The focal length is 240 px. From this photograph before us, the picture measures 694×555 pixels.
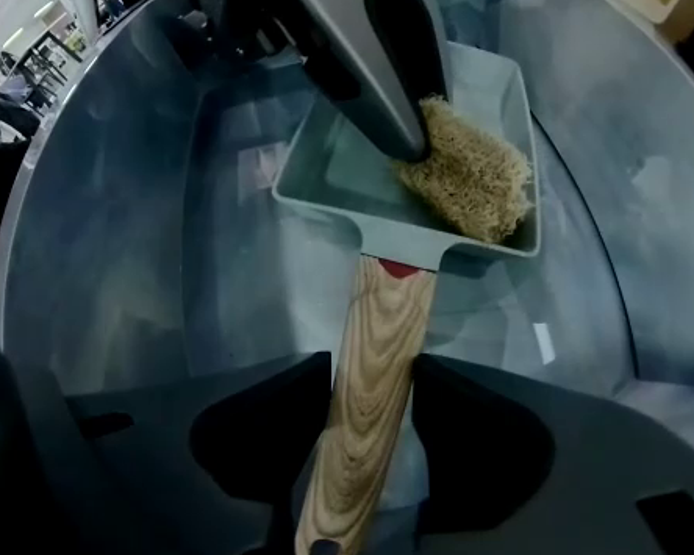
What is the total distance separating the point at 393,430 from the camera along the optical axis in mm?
92

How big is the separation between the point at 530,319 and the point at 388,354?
0.366ft

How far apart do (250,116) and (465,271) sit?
0.758 ft

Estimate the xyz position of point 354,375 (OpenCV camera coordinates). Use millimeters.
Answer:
(2, 43, 101)

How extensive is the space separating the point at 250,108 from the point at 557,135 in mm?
293

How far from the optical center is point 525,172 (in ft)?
0.291

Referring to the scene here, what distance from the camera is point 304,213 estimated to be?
0.474 ft

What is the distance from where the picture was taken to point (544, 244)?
0.141 m

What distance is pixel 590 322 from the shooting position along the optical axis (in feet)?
0.417

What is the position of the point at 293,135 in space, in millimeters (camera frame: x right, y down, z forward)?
(-49, -119, 178)

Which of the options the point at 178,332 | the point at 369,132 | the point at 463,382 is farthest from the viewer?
the point at 178,332

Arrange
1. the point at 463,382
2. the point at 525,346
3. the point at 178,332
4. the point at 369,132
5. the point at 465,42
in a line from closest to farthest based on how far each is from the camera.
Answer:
the point at 463,382 < the point at 369,132 < the point at 525,346 < the point at 178,332 < the point at 465,42

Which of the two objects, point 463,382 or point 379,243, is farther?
point 379,243

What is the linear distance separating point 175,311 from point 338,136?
0.593 feet

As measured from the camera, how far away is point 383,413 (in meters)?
0.094

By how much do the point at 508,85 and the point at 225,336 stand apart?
0.318 metres

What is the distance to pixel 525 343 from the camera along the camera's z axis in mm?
133

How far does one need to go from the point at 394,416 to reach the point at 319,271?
0.315 ft

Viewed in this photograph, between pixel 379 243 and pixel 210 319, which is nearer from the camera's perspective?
pixel 379 243

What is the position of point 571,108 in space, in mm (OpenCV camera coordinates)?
(181, -133, 110)

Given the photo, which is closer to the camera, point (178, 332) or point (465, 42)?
point (178, 332)

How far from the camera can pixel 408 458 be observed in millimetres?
129

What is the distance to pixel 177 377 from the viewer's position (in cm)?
14.0
